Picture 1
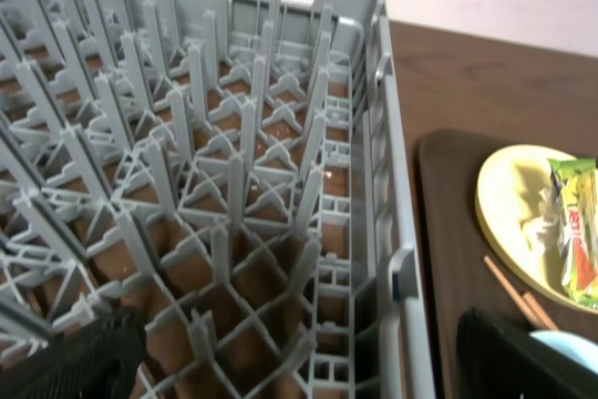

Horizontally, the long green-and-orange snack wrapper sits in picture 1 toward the right.
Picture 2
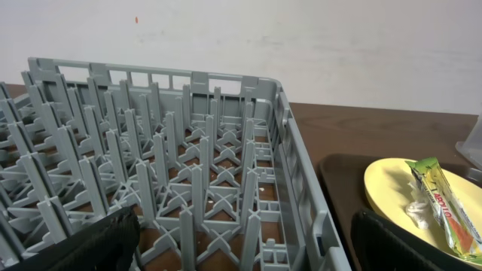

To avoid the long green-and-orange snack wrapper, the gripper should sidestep left.
